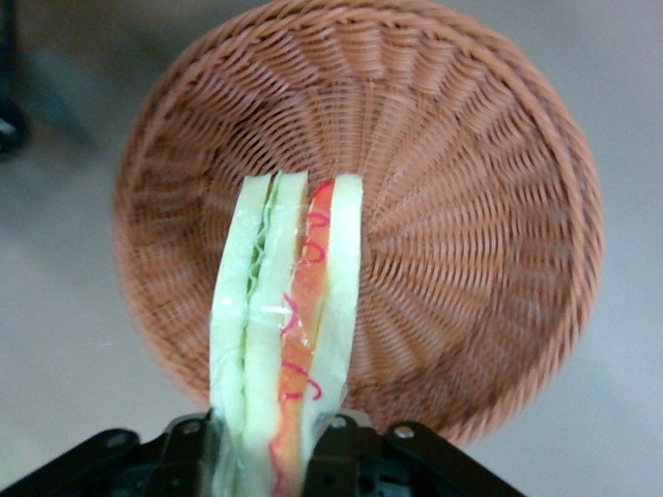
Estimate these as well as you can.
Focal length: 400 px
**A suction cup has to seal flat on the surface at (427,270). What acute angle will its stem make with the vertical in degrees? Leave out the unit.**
4

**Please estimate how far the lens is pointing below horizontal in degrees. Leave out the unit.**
74

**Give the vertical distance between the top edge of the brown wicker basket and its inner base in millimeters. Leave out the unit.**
49

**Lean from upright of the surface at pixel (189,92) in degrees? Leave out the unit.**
31

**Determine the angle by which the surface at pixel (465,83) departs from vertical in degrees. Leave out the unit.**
39

